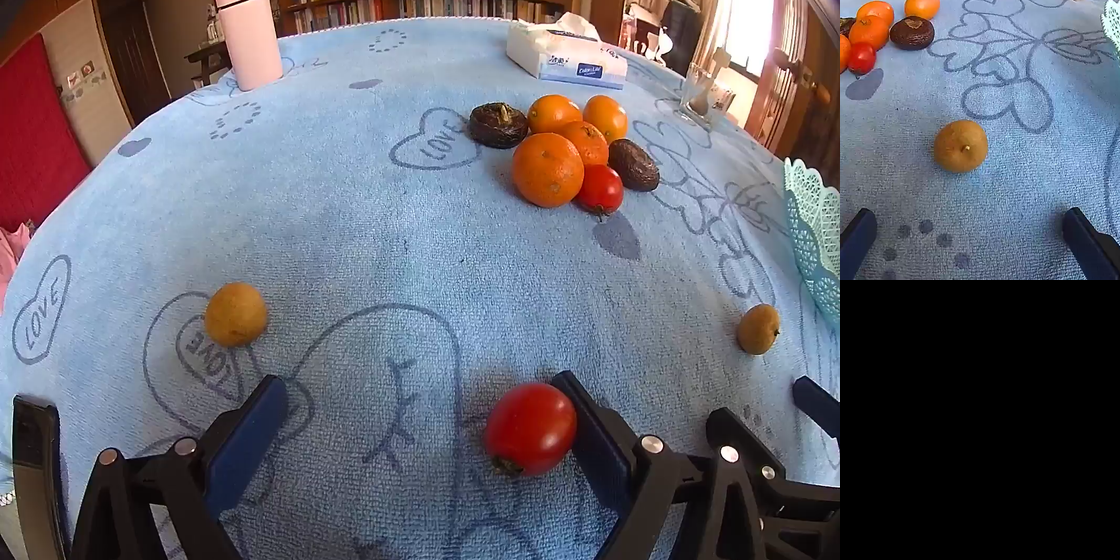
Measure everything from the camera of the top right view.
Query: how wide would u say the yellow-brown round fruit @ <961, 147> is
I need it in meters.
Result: 0.027 m
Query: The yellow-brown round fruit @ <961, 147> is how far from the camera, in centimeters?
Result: 10.7 cm
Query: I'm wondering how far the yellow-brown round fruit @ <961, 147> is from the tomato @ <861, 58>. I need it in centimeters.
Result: 12.1 cm
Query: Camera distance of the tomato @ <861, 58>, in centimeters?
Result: 16.2 cm
